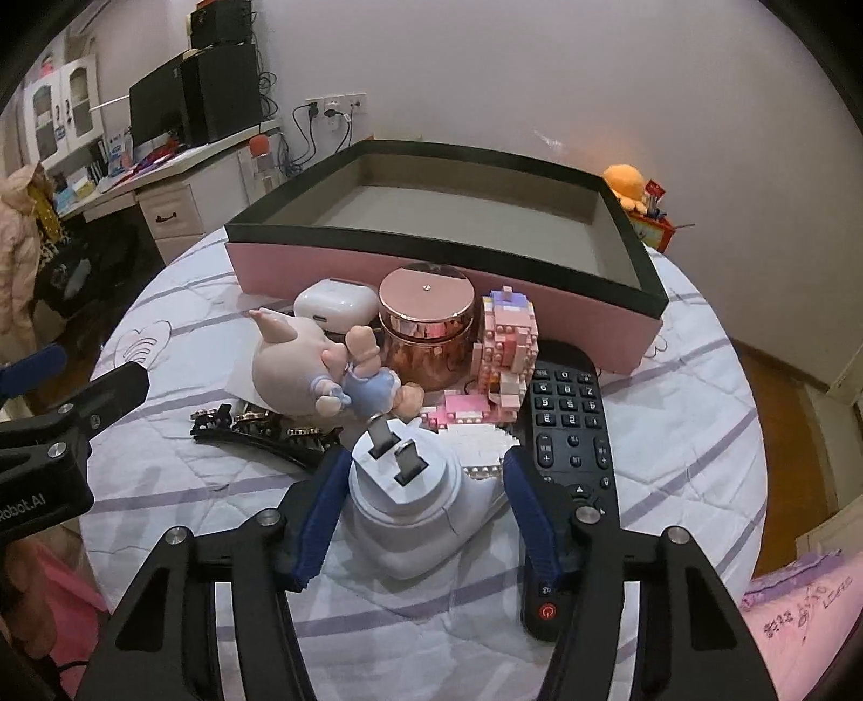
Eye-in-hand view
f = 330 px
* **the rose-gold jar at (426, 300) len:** 6.6 cm.
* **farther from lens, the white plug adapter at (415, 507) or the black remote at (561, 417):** The black remote.
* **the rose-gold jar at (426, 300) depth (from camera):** 14.9 cm.
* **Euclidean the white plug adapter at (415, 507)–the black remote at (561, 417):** 8.9 cm.
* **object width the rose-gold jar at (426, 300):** 4.1 cm.
